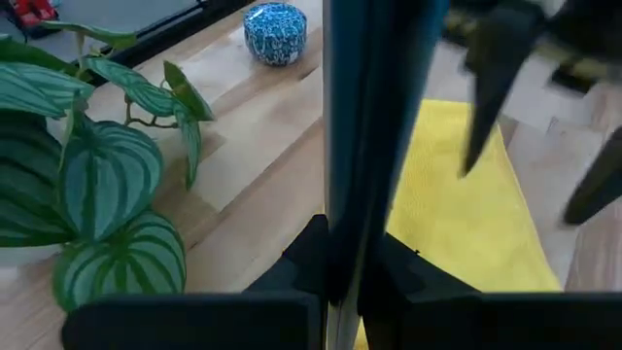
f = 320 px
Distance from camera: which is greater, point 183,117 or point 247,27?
Point 247,27.
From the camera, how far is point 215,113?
28.6 centimeters.
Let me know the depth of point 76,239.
13.9 centimeters.
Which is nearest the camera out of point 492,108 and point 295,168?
Point 492,108.
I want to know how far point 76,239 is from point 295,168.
15.3 centimeters.
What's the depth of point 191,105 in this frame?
23.2 centimeters.
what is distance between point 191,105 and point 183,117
2.7 centimeters.
